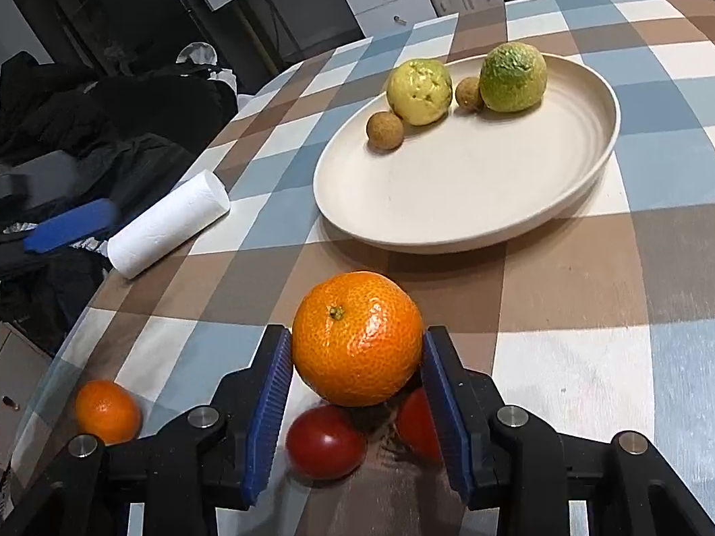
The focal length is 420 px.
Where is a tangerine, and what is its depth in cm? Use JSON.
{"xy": [356, 330], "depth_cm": 10.9}
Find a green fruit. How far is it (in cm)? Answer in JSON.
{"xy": [513, 71], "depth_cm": 23.3}
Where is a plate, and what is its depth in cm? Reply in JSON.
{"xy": [469, 181], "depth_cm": 23.6}
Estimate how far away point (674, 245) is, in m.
0.145
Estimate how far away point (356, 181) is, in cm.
28.0
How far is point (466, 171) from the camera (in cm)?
24.4
